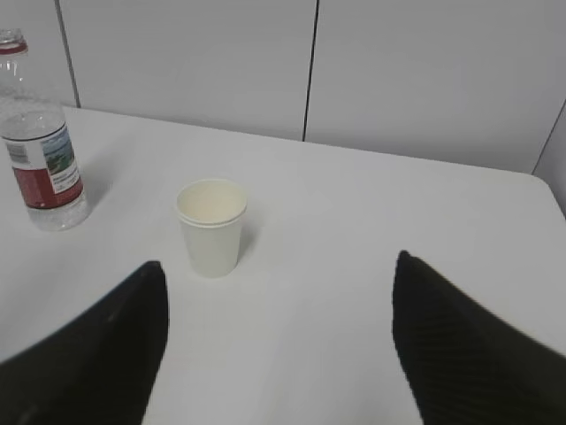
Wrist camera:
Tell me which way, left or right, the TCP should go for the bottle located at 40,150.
left
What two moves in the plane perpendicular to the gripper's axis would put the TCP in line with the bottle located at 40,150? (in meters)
0.245 left, 0.073 down
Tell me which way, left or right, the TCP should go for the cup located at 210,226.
left
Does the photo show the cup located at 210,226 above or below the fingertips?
above
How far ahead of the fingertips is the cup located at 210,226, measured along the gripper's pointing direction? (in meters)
0.272
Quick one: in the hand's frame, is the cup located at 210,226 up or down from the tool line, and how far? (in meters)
0.127 down
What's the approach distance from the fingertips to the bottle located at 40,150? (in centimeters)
34.3
